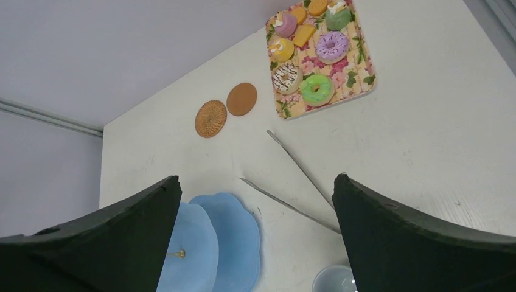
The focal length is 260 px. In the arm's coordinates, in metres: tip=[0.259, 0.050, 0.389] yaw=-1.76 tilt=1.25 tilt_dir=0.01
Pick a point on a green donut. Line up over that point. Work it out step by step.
Green donut: pixel (316, 87)
Spot straight below the gripper: (368, 216)
Offset right in the picture: about -0.068 m
Offset up in the picture: about 0.265 m
Picture right, in the arm's axes = (cos(yaw), sin(yaw)) = (cos(-1.76), sin(-1.76)) = (-0.188, -0.982)
Picture up, in the arm's axes = (-sin(yaw), cos(yaw)) = (0.982, -0.188)
Move = offset right * picture right + offset up * picture up = -0.068 * (-0.188, -0.982) + 0.265 * (0.982, -0.188) = (0.273, 0.017) m
Goal = tip + move = (0.259, 0.050) + (0.273, 0.017) = (0.532, 0.067) m
Length of the move = sqrt(0.273^2 + 0.017^2) = 0.274 m
Lined up already (within 0.02 m)? 0.274 >= 0.02, so no
